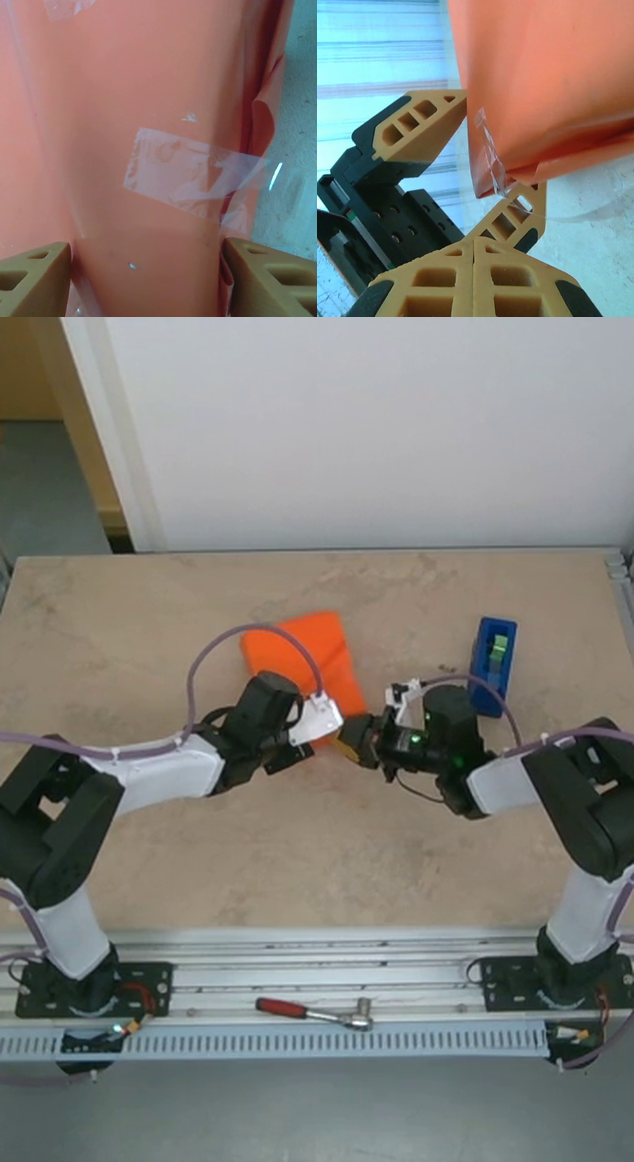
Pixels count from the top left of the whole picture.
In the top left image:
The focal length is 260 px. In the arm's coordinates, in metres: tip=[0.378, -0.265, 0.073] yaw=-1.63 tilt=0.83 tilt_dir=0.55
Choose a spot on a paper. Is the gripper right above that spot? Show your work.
Paper: at (133, 132)
Going straight down, the gripper lands at: (144, 250)
Gap right in the picture ≈ 0.008 m (as if seen from straight overhead; perspective puts the point's pixel left of the landing spot)
Gap up in the picture ≈ 0.039 m
Picture right, in the arm's axes = (cos(yaw), sin(yaw)) = (cos(-1.63), sin(-1.63)) = (-0.059, -0.998)
Picture up, in the arm's axes = (-sin(yaw), cos(yaw)) = (0.998, -0.059)
Move = gap right * picture right + gap up * picture up = 0.008 * (-0.059, -0.998) + 0.039 * (0.998, -0.059) = (0.038, -0.010) m
Goal = tip + move = (0.378, -0.265) + (0.038, -0.010) = (0.416, -0.275) m
Distance to move = sqrt(0.038^2 + (-0.010)^2) = 0.039 m
Lined up (within 0.02 m)? 0.039 >= 0.02, so no
